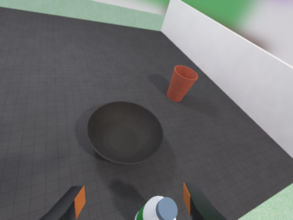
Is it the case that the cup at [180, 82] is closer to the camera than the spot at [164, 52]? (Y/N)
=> Y
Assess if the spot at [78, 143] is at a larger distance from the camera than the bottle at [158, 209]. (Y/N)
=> Y
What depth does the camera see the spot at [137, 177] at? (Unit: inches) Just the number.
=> 14.1
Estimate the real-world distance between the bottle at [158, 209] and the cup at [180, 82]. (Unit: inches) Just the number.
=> 16.1
